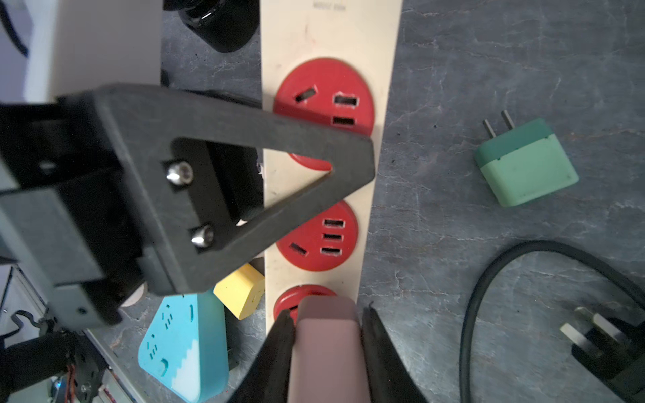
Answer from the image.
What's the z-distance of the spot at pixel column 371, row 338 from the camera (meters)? around 0.080 m
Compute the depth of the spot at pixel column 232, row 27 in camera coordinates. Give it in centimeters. around 27.3 cm
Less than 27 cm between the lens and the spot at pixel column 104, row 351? no
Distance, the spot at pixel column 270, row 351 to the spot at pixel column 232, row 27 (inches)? around 12.8 in
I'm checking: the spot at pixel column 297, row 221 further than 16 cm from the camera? no
